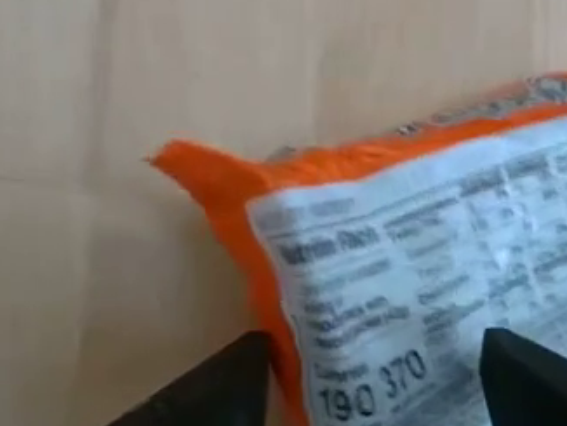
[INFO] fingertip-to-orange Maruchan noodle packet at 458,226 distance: 1.1 inches
